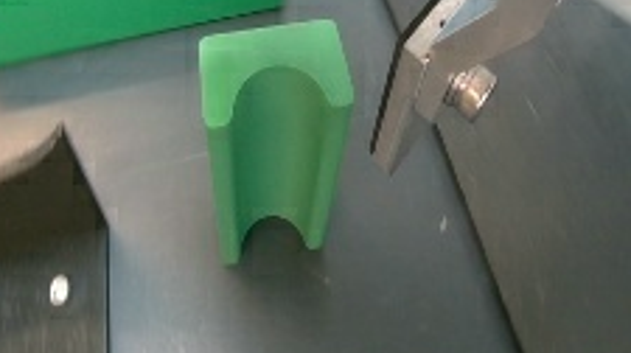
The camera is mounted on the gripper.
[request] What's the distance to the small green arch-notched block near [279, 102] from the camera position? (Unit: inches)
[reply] About 7.5 in
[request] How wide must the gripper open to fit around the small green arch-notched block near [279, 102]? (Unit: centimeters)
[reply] About 5.6 cm
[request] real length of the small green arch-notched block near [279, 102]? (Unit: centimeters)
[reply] About 10.1 cm
